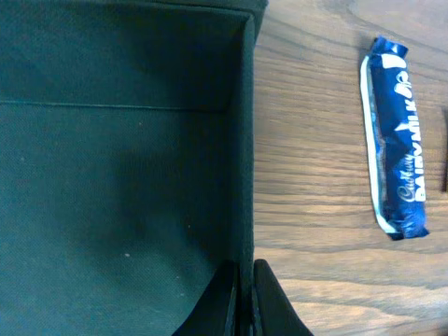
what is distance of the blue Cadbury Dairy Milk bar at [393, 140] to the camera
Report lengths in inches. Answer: 8.7 in
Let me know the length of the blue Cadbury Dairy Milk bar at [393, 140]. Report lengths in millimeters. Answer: 155 mm
